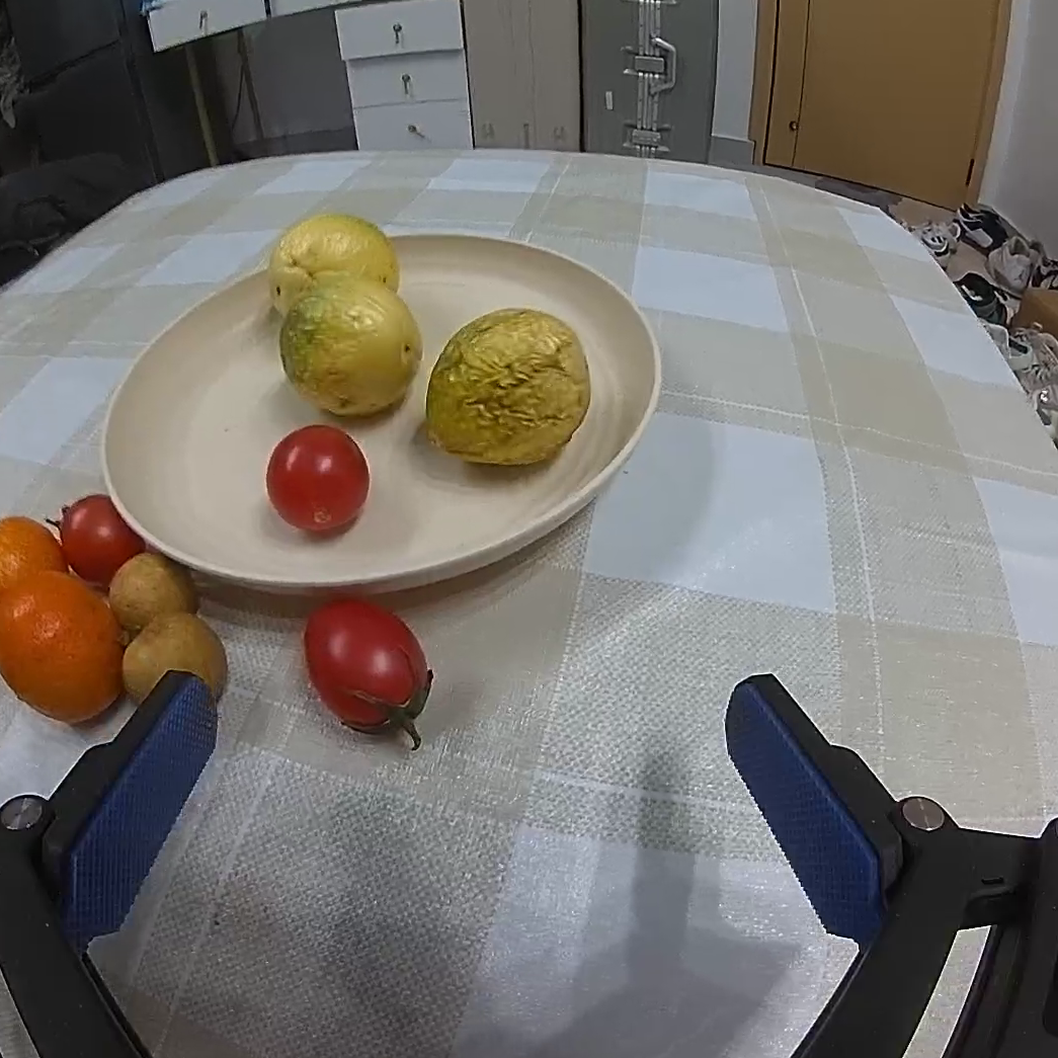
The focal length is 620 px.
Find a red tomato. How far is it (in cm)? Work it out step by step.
Location: (319, 479)
Opposite edges: (293, 528), (342, 430)
Size in pixels = sqrt((342 - 293)**2 + (528 - 430)**2) = 110 px
Physical size ~ 3.1 cm
Depth = focal length * physical size / size in pixels = 620 * 3.1 / 110 = 17.5 cm
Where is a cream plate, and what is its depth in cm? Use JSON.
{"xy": [180, 438], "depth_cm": 21.6}
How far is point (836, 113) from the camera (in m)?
1.52
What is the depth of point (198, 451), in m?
0.21
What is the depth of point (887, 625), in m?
0.15
